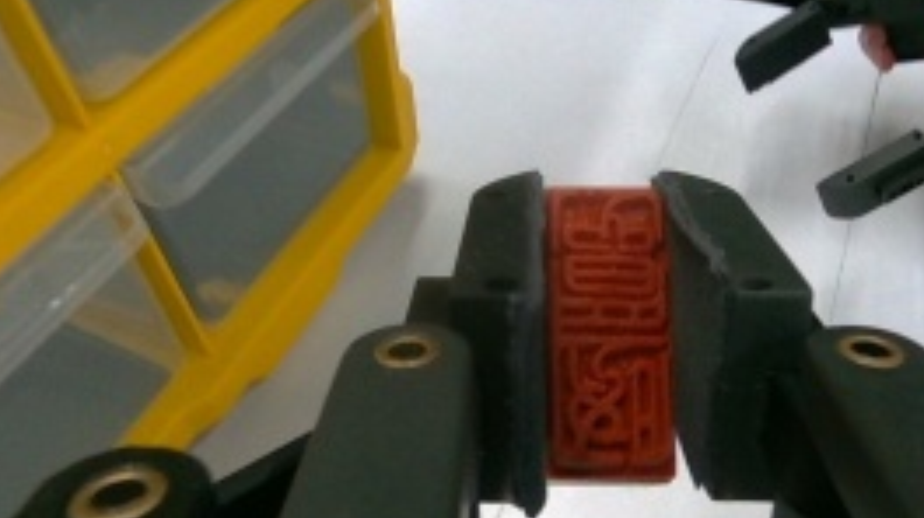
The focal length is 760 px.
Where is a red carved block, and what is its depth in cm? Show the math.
Position in the image: (610, 341)
Endpoints: (607, 189), (612, 476)
Size in the image = sqrt((612 - 607)**2 + (476 - 189)**2) = 287 px
Real size ~ 4.1 cm
Distance from the camera = focal length * real size / size in the image = 760 * 4.1 / 287 = 10.9 cm
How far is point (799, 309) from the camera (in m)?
0.084
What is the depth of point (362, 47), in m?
0.294
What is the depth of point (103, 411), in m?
0.231
